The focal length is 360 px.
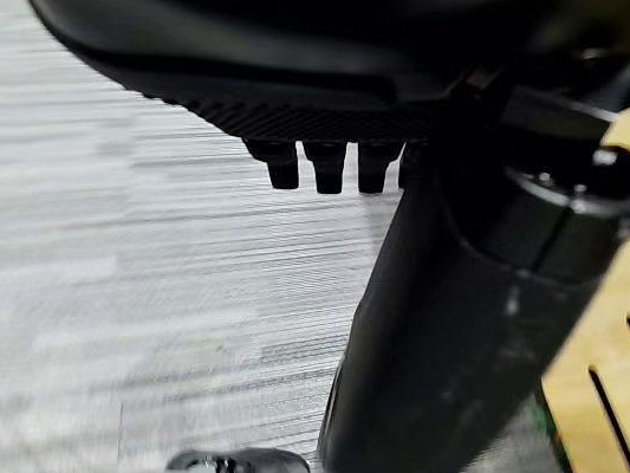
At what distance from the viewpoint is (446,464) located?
0.091 m

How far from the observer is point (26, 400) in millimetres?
554

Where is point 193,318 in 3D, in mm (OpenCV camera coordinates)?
(-196, 135, 612)

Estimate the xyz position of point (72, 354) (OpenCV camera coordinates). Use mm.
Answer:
(-363, 178, 583)

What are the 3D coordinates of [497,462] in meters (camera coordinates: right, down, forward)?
(0.283, 0.352, 0.531)

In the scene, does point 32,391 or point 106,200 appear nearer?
point 32,391

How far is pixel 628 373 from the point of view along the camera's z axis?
14.40 inches

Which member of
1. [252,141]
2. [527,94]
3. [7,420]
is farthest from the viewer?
[7,420]

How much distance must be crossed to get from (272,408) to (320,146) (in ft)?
1.712

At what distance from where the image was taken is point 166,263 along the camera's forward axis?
65.2cm

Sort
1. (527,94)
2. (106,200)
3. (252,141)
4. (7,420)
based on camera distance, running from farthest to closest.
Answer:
(106,200) → (7,420) → (252,141) → (527,94)

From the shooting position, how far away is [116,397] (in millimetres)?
559

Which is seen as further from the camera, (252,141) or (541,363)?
(252,141)

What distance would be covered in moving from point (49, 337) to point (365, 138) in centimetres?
67.7

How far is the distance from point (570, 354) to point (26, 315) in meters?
0.806

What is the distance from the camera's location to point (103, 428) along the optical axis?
0.541 m

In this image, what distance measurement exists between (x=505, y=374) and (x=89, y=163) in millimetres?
828

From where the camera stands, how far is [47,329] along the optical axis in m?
0.597

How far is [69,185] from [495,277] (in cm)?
81.7

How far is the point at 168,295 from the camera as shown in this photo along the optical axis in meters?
0.628

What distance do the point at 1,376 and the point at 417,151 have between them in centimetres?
70.6

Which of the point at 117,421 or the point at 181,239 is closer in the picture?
the point at 117,421

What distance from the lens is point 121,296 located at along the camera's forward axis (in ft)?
2.046
